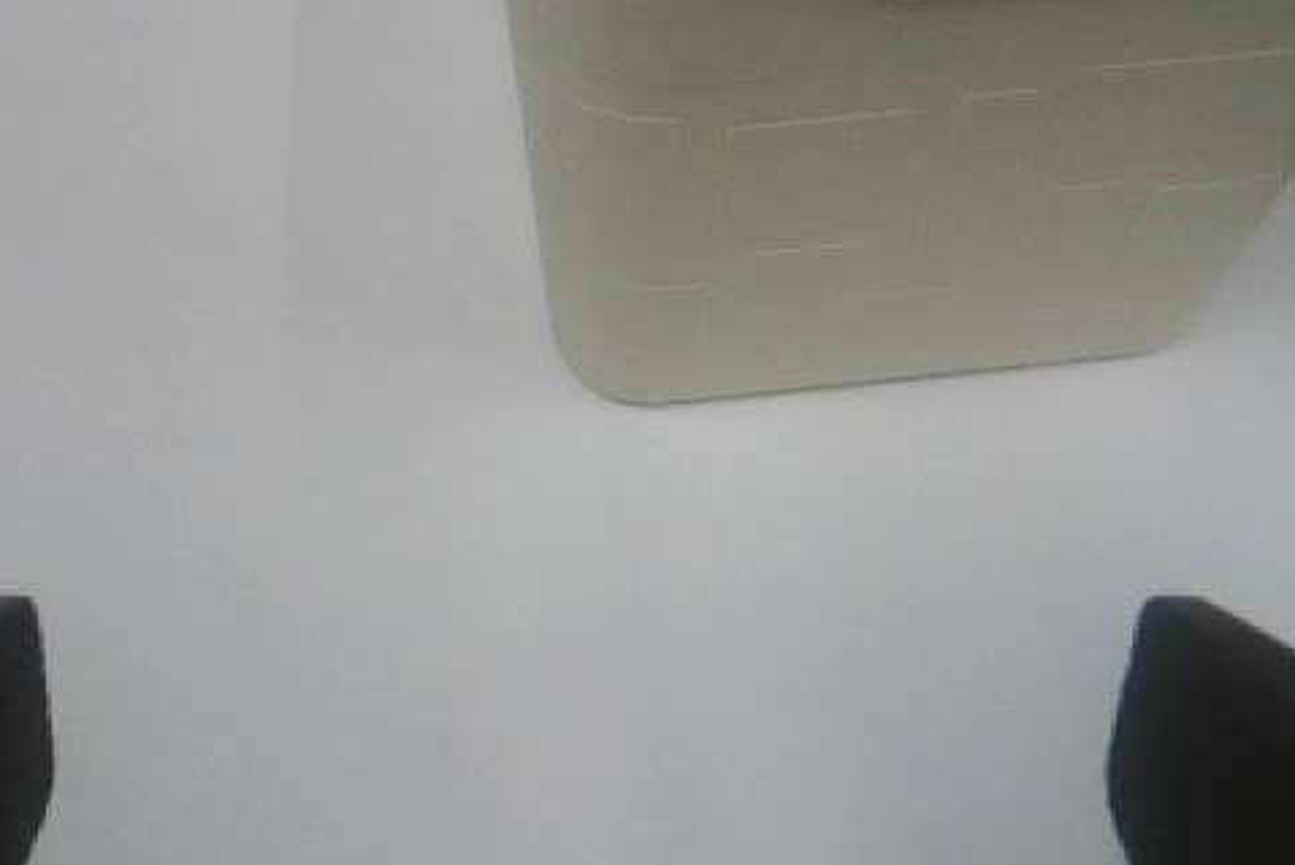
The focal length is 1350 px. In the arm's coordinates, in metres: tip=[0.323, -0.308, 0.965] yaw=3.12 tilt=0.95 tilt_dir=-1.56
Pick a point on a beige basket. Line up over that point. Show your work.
Beige basket: at (908, 117)
Going straight down, the gripper lands: below the picture
Error right in the picture: about 0.076 m
Error up in the picture: about 0.180 m
Picture right, in the arm's axes = (cos(yaw), sin(yaw)) = (cos(3.12), sin(3.12)) = (-1.000, 0.022)
Picture up, in the arm's axes = (-sin(yaw), cos(yaw)) = (-0.022, -1.000)
Move = error right * picture right + error up * picture up = 0.076 * (-1.000, 0.022) + 0.180 * (-0.022, -1.000) = (-0.080, -0.178) m
New position = tip + move = (0.323, -0.308) + (-0.080, -0.178) = (0.243, -0.486) m
Length of the move = sqrt((-0.080)^2 + (-0.178)^2) = 0.195 m
Lined up to begin with (within 0.02 m)? 0.195 >= 0.02, so no
